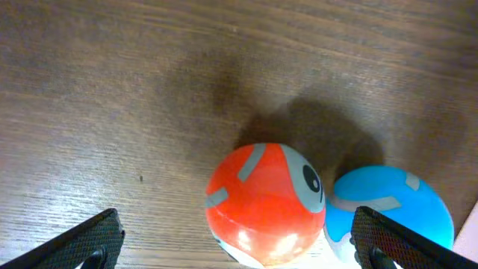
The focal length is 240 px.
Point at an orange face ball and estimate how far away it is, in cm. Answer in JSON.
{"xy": [266, 199], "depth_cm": 9.8}
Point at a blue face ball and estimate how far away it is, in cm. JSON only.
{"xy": [382, 187], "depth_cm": 11.4}
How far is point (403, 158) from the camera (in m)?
0.156
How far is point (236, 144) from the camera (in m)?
0.146
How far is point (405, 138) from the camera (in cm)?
15.1
